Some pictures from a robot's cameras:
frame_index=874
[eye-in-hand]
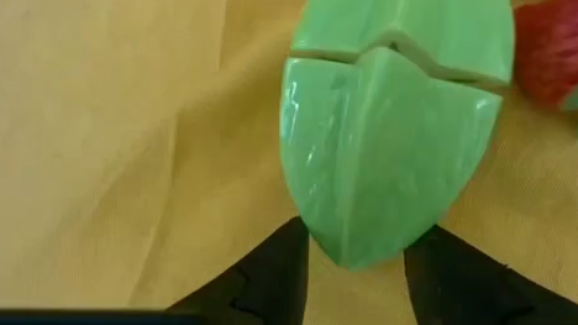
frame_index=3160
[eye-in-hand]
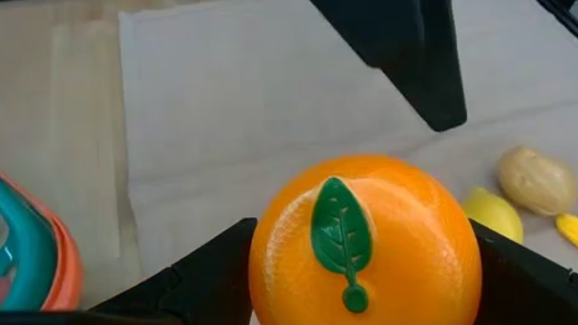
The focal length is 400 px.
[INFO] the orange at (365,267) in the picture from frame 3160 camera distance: 7.0 centimetres.
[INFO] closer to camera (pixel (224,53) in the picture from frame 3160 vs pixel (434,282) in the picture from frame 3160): Pixel (434,282) in the picture from frame 3160.
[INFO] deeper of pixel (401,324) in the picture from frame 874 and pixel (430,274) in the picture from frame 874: Pixel (401,324) in the picture from frame 874.
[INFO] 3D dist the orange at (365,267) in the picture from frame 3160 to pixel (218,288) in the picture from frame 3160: 2.7 centimetres.
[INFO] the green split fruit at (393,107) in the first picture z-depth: 7.8 centimetres.
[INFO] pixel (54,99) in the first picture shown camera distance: 14.1 centimetres.
